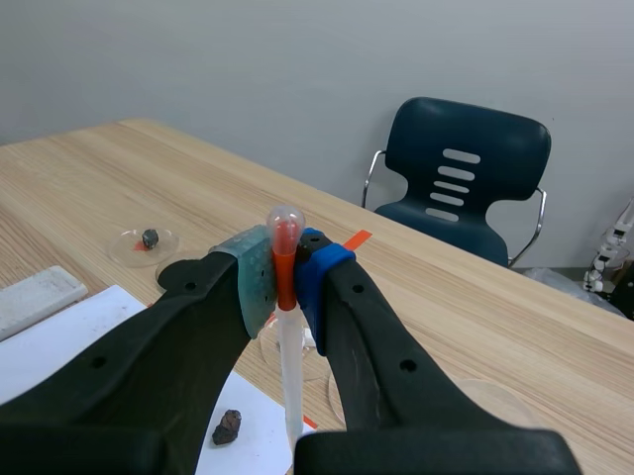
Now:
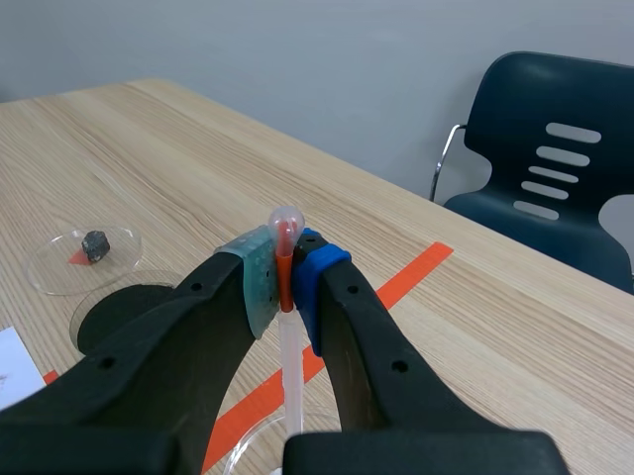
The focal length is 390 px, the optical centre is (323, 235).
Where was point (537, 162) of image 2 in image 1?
[439, 178]
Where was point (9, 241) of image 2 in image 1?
[87, 239]
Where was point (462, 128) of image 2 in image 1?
[382, 153]
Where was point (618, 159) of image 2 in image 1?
[492, 175]
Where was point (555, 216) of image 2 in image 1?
[455, 218]
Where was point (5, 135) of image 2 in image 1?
[42, 167]
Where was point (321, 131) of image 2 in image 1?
[273, 156]
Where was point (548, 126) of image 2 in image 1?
[444, 151]
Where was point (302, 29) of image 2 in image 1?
[257, 77]
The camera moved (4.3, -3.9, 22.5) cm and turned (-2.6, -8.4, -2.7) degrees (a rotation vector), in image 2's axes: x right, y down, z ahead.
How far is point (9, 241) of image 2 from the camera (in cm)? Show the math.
Match in image 1: (87, 239)
Lens distortion: small
Without the rotation = (87, 239) rotated by (2.6, 8.4, 2.7) degrees = (159, 213)
Parallax in x = 159 - 9 = 150 px
Pixels from centre = 159 - 323 = -164 px
Depth = (focal length * move right - pixels from centre * move ahead) / parallax = (390 * 4.3 - (-164) * 22.5) / 150 = (1677 - (-3690)) / 150 = 5367 / 150 = 35.8 cm
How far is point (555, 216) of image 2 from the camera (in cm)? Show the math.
Match in image 1: (455, 218)
Lens distortion: small
Without the rotation = (455, 218) rotated by (2.6, 8.4, 2.7) degrees = (524, 207)
Parallax in x = 524 - 555 = -31 px
Pixels from centre = 524 - 323 = 201 px
Depth = (focal length * move right - pixels from centre * move ahead) / parallax = (390 * 4.3 - 201 * 22.5) / (-31) = (1677 - 4522.5) / (-31) = -2845.5 / (-31) = 91.8 cm
